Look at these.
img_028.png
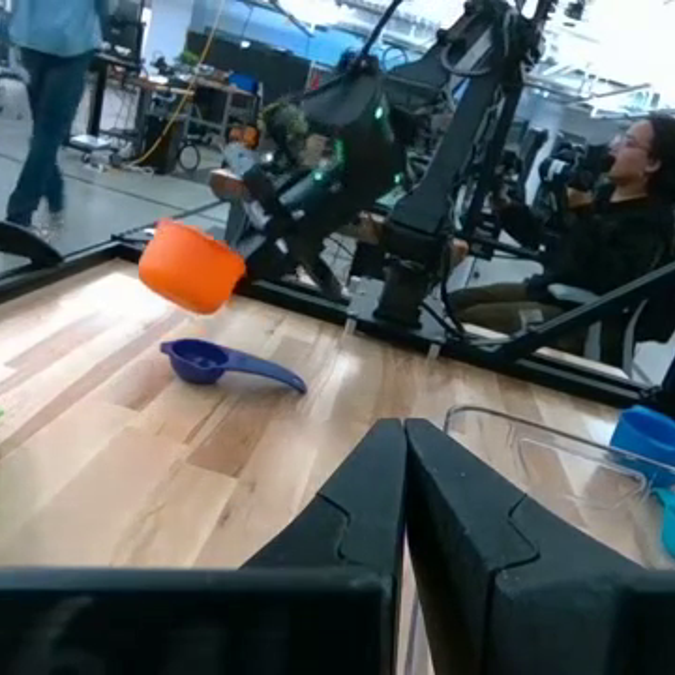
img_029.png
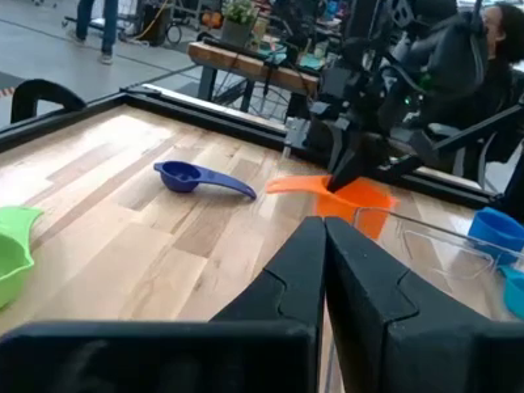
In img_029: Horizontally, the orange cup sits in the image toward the right.
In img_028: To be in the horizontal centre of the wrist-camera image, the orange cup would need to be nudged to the right.
